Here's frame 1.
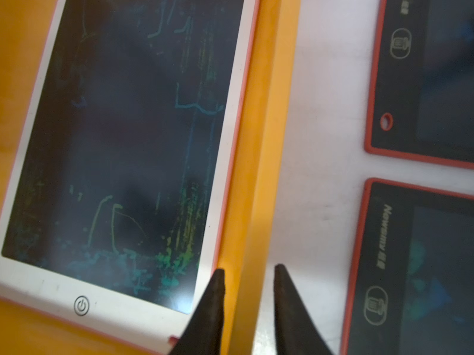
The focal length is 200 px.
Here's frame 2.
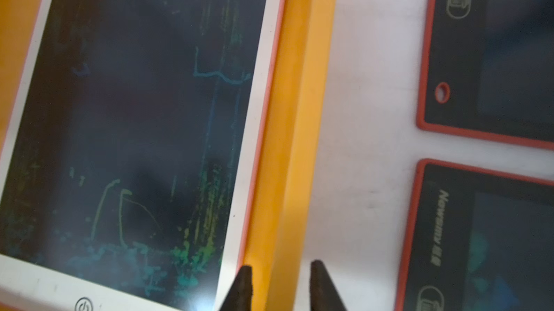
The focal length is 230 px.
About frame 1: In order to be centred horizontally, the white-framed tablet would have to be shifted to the right.
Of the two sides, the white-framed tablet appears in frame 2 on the left.
